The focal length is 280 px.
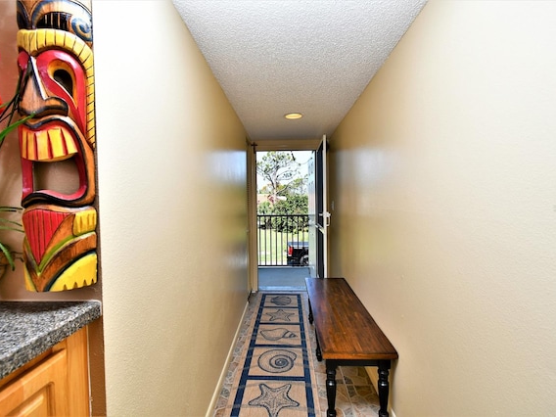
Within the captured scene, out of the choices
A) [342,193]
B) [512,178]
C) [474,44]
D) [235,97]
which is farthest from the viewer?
[342,193]

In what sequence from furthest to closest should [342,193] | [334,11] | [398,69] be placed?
1. [342,193]
2. [398,69]
3. [334,11]

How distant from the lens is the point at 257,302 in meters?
3.78

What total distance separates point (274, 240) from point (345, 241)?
368cm

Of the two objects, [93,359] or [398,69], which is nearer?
[93,359]

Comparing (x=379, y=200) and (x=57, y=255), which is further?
(x=379, y=200)

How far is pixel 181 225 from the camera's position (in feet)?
4.25

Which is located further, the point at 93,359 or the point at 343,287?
the point at 343,287

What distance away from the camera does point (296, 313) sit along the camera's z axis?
339cm

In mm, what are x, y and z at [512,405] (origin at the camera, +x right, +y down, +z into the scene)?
(677, 570, 808)

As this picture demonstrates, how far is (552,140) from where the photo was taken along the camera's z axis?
68 cm

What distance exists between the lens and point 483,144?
91 centimetres

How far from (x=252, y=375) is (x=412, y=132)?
2079mm

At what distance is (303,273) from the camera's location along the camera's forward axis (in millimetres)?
5533

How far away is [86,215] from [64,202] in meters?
0.06

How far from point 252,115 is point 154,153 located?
6.75 feet

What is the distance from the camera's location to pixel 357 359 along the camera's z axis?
163 cm

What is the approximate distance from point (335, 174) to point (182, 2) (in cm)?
288

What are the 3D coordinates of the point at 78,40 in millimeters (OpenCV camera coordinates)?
(-492, -414, 678)

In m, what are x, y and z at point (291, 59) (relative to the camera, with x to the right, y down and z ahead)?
(0.08, -0.94, 1.75)

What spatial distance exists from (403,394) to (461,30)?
1755mm

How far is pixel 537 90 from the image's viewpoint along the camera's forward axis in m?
0.71

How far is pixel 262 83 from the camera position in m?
2.12
